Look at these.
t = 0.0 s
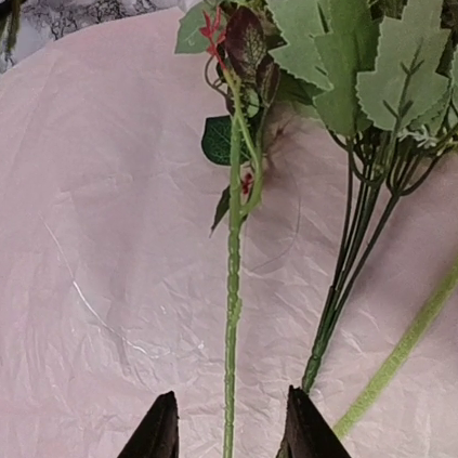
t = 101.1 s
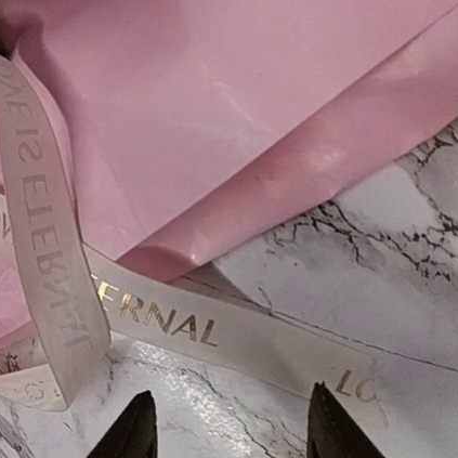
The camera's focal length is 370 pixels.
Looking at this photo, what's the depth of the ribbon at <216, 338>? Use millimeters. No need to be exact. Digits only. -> 131
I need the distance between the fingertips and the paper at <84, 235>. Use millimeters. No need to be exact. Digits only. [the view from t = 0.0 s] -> 169
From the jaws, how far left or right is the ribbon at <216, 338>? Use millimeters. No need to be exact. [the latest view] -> 5 to the left
